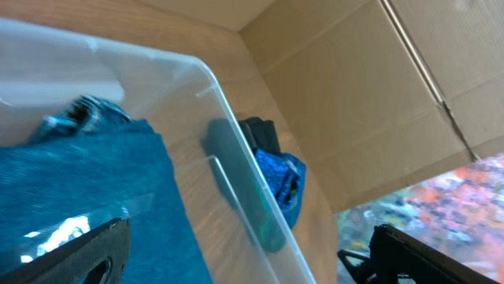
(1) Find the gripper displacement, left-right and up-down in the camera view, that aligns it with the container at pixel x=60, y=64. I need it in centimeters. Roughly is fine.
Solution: 11 centimetres to the left, then 5 centimetres up
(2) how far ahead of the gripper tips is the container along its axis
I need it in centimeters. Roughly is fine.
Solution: 8 centimetres
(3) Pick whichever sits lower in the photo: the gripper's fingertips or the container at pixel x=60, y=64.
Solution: the gripper's fingertips
